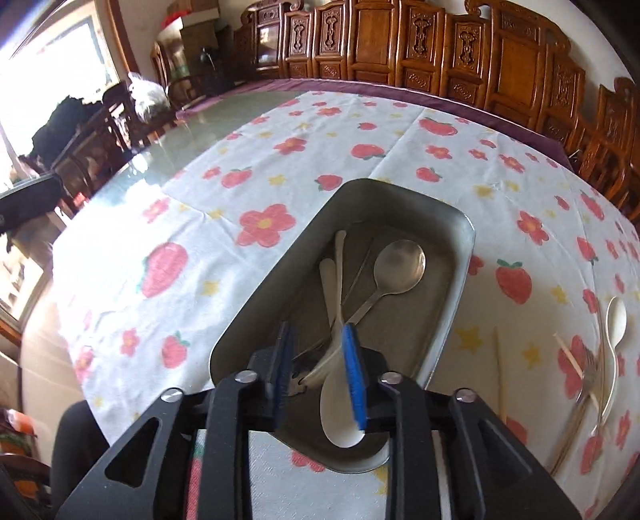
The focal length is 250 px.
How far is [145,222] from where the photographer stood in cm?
31.6

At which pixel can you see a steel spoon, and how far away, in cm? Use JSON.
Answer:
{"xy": [400, 262], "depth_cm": 19.7}

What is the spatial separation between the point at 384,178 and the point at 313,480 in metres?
0.33

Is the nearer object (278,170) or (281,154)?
(278,170)

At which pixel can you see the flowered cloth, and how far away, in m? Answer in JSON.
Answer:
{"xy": [240, 180], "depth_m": 0.329}

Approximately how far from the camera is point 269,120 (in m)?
0.46

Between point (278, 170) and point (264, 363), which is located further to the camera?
point (278, 170)

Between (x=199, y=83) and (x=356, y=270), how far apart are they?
172.5 centimetres

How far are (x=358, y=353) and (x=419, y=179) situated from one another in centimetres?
27.3

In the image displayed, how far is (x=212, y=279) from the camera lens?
23.6 centimetres

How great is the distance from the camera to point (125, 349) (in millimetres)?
198

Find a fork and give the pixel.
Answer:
(584,384)

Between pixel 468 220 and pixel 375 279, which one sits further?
pixel 375 279

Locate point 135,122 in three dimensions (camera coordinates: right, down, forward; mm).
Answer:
(-1103, -889, 973)

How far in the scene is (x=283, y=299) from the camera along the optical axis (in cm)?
19.0

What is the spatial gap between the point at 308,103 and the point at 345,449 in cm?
64.5

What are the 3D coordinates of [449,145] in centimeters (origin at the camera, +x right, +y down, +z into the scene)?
(22.2, -21.3, 33.8)

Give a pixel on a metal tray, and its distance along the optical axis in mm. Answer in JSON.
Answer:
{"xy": [460, 280], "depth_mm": 155}

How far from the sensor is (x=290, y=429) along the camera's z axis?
0.15 metres

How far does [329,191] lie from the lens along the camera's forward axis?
0.948 ft

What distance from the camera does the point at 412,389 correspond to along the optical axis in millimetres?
70

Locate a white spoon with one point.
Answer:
(614, 324)
